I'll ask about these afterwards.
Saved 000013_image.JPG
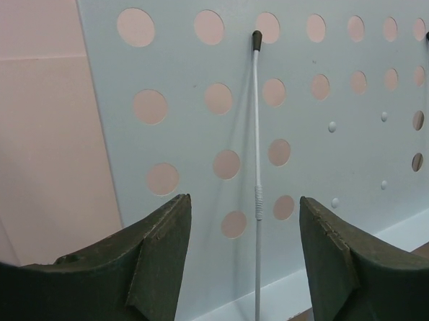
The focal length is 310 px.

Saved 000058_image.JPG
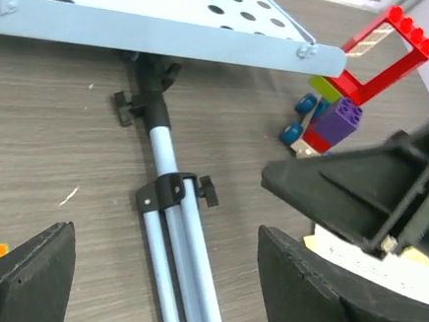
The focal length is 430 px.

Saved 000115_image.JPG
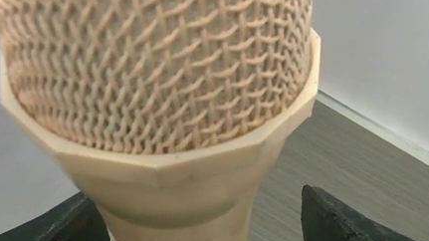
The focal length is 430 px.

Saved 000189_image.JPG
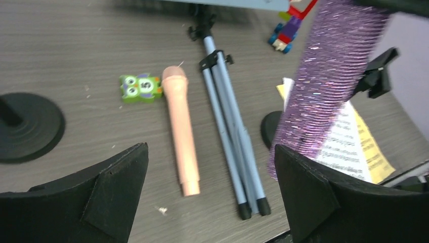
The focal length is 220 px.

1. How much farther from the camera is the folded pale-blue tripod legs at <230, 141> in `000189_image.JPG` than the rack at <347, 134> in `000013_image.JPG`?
15.2 cm.
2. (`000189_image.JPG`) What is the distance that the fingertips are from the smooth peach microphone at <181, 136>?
Around 21.6 cm.
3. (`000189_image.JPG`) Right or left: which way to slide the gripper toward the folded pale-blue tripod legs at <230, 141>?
Right.
